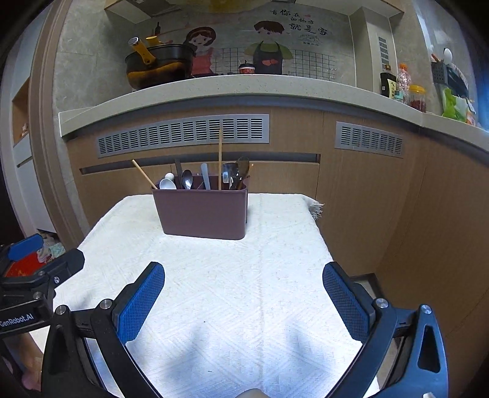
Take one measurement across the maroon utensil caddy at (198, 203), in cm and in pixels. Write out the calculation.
Physical span ≈ 12.8 cm
Opposite edges: (196, 237), (201, 176)
Span in the image = √((201 − 196)² + (237 − 176)²) = 61 px
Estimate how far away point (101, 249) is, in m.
0.321
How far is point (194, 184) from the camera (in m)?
0.396
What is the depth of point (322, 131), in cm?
46.1
